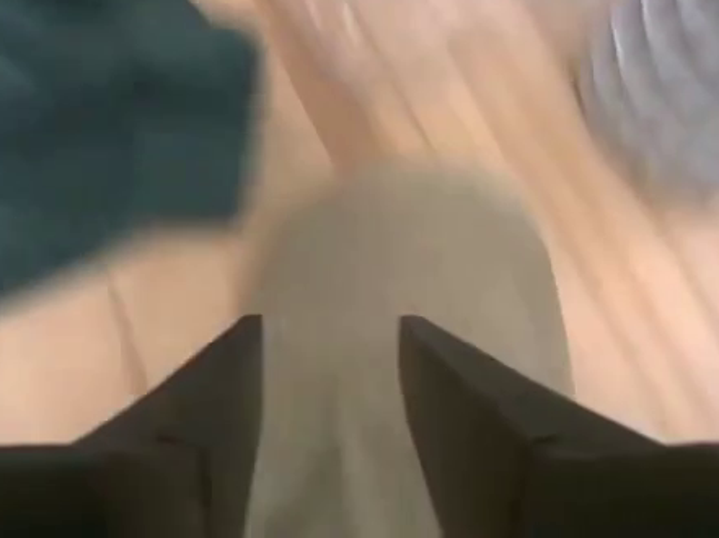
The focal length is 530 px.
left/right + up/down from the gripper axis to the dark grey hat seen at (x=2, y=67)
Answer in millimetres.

Aligning the claw with the dark grey hat seen at (x=2, y=67) in the tool frame takes 140 mm to the left and 48 mm up.

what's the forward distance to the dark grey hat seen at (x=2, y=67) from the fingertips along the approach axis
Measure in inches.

Along the gripper's pointing direction, the dark grey hat seen at (x=2, y=67) lies ahead of the fingertips by 6 in.

